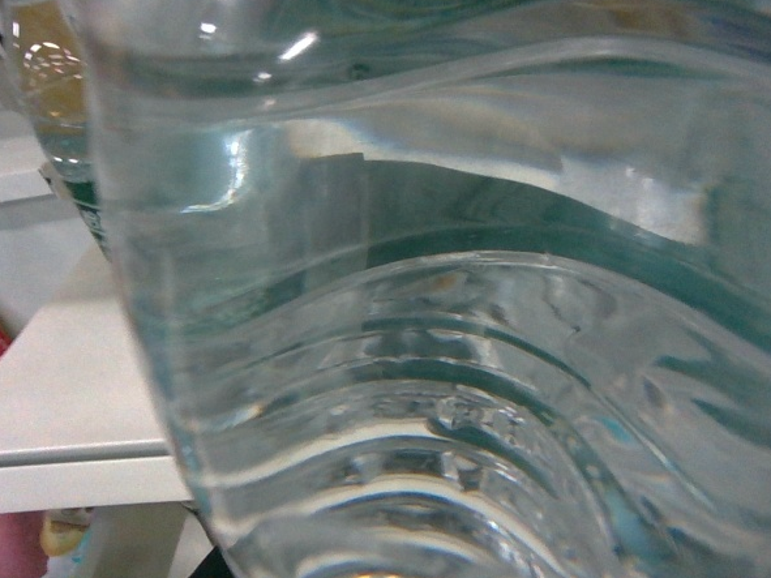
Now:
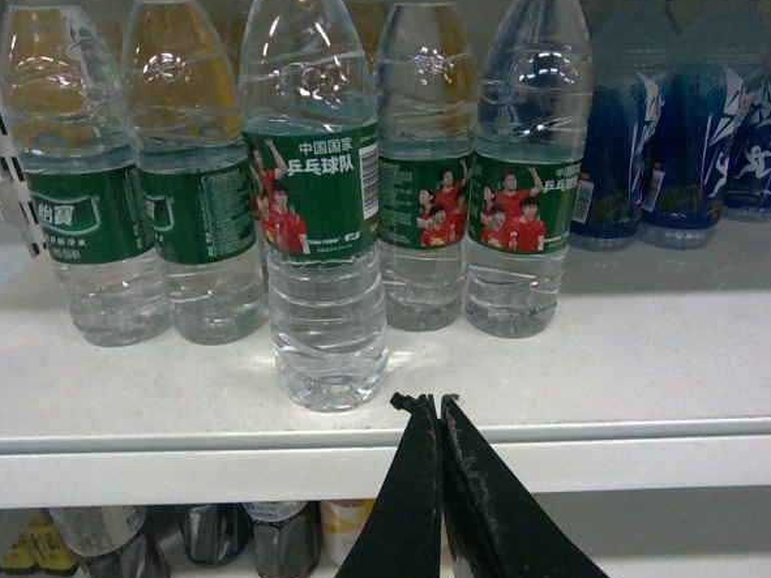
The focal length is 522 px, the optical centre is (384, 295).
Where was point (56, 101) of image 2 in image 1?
[79, 104]
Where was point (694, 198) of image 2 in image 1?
out of view
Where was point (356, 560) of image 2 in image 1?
on the gripper
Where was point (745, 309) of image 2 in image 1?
out of view
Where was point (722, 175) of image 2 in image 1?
out of view
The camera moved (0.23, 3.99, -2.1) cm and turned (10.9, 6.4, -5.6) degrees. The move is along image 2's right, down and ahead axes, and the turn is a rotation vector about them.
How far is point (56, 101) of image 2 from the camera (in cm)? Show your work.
Match in image 1: (79, 104)
Lens distortion: small
Corrected for the turn = (79, 104) rotated by (-10.9, -6.4, 5.6) degrees = (32, 170)
Parallax in y = 170 − 101 = 69 px
Pixels from centre = 170 − 295 = -125 px
Depth = (focal length × move down − pixels from centre × move ahead) / parallax = (522 × 3.99 − (-125) × (-2.1)) / 69 = (2082.78 − 262.5) / 69 = 1820.28 / 69 = 26.4 cm
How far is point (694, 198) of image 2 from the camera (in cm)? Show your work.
Match in image 1: out of view, so can't triangulate
Estimated depth ≈ 43.6 cm
